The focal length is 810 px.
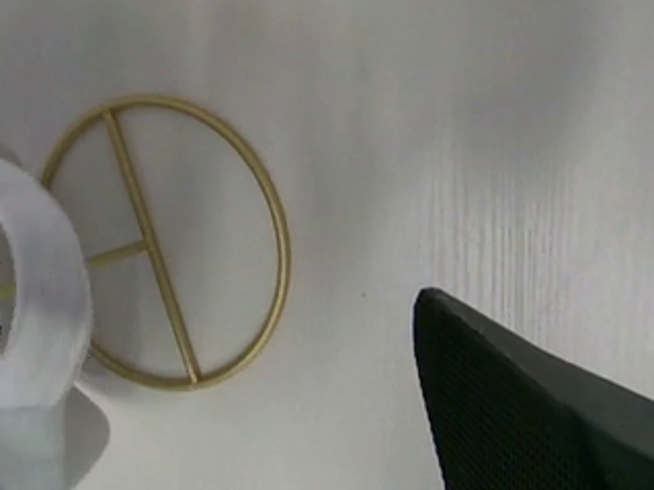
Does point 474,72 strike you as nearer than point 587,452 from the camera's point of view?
No

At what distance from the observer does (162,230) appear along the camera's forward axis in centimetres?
38.3

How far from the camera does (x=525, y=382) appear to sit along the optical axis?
0.103 m

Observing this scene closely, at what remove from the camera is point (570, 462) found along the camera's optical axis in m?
0.091

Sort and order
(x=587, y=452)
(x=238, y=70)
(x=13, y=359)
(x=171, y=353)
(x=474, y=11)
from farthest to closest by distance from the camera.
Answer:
(x=171, y=353) > (x=238, y=70) > (x=474, y=11) > (x=13, y=359) > (x=587, y=452)

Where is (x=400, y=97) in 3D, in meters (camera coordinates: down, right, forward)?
(-0.060, 0.029, 0.327)

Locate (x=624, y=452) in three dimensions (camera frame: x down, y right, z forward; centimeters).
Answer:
(1.9, 2.8, 8.1)

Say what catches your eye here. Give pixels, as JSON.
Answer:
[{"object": "gold wire stand", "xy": [165, 240]}]

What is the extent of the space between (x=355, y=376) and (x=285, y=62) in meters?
0.140

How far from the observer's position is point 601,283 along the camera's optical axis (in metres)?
0.315

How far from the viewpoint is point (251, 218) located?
0.363 metres

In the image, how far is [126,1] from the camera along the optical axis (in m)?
0.365

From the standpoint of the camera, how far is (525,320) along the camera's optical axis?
0.327 meters

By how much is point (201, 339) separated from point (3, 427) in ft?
0.667

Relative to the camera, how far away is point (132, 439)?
41.7 cm

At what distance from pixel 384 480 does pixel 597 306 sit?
0.121m

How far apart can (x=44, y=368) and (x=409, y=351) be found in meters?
0.193

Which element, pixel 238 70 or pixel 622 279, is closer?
pixel 622 279
